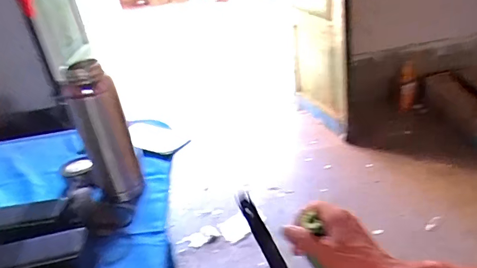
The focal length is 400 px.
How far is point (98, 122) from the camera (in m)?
0.59
